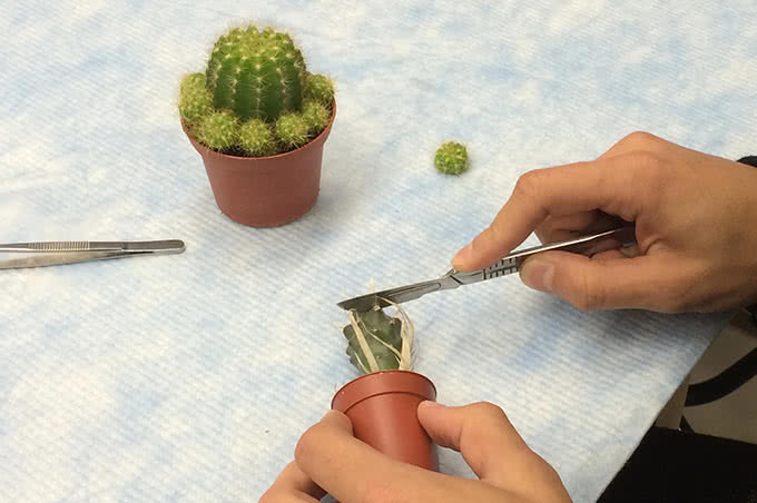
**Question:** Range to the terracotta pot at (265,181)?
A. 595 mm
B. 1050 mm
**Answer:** A

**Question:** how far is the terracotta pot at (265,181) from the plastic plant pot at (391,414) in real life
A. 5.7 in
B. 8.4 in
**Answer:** A

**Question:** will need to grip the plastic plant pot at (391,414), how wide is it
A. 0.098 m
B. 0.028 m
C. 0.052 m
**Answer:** C

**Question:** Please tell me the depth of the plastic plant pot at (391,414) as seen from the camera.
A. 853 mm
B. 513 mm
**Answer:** B

